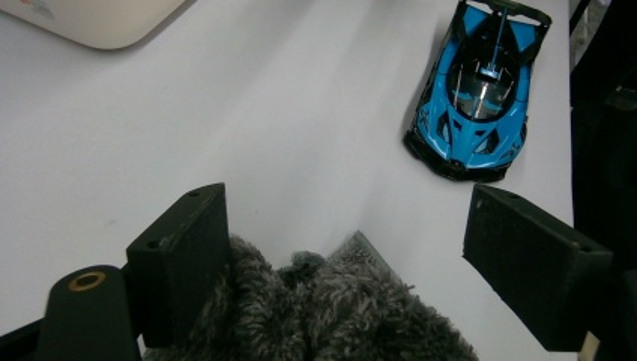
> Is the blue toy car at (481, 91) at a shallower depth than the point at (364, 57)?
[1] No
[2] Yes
[2]
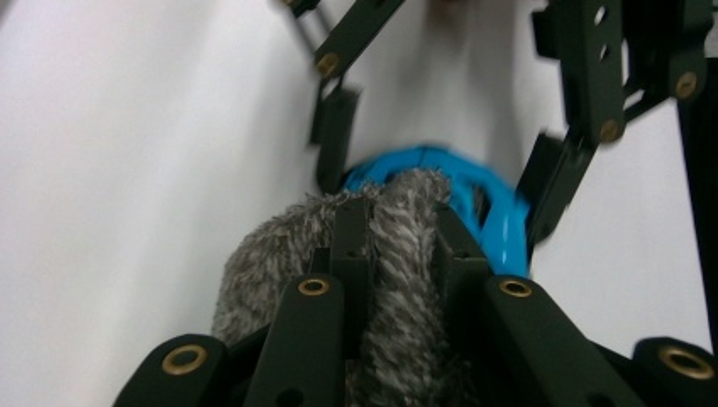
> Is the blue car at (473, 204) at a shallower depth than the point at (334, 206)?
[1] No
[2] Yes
[1]
